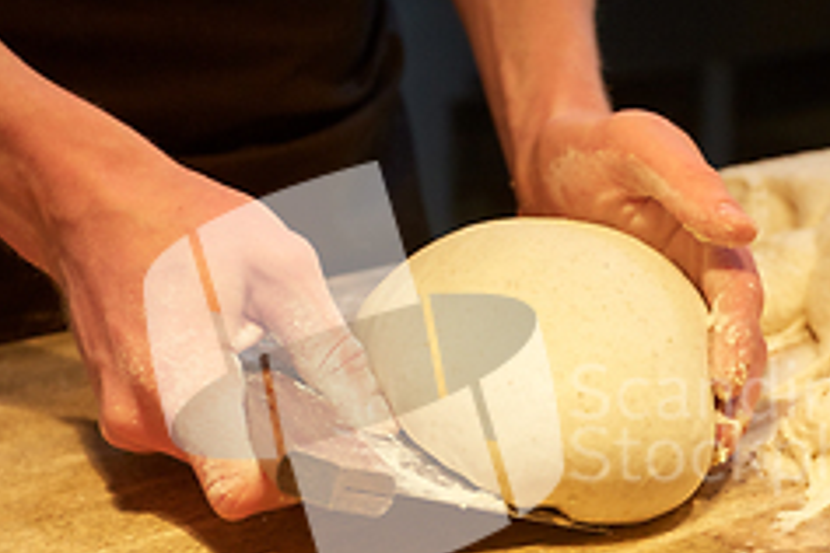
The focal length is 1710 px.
| Euclidean distance the dough at pixel [558, 383] to the dough cutter blade at pixel [355, 456] | 10 centimeters. |
| width of the dough at pixel [558, 383] | 16 centimeters. |
| object length the dough cutter blade at pixel [355, 456] | 16 centimeters. |
